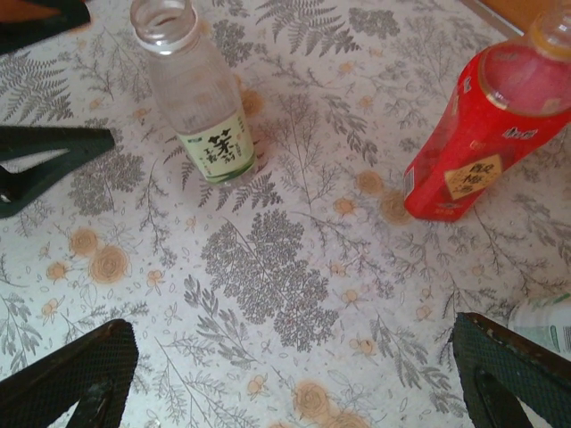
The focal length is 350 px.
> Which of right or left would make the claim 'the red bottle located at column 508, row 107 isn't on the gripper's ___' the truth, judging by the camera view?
Left.
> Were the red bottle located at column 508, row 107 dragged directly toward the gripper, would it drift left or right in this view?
Left.
